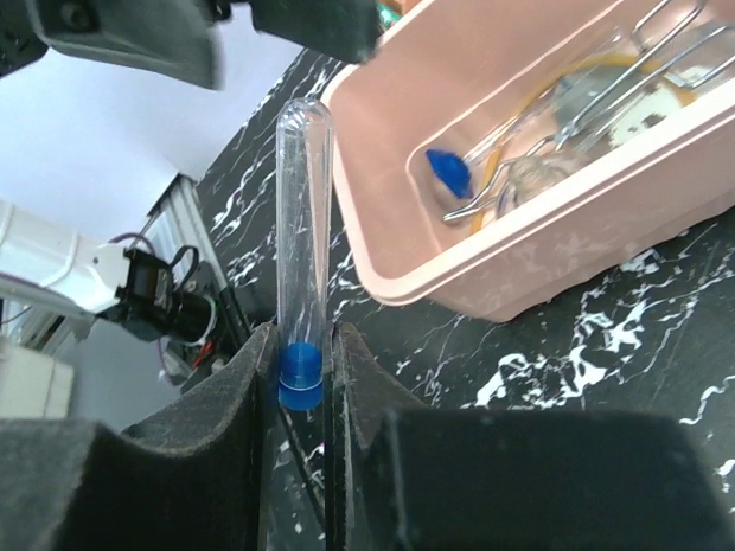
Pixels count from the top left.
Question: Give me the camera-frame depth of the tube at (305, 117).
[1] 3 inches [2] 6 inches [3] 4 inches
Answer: [3]

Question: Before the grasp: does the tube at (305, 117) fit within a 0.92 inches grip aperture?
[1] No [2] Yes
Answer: [2]

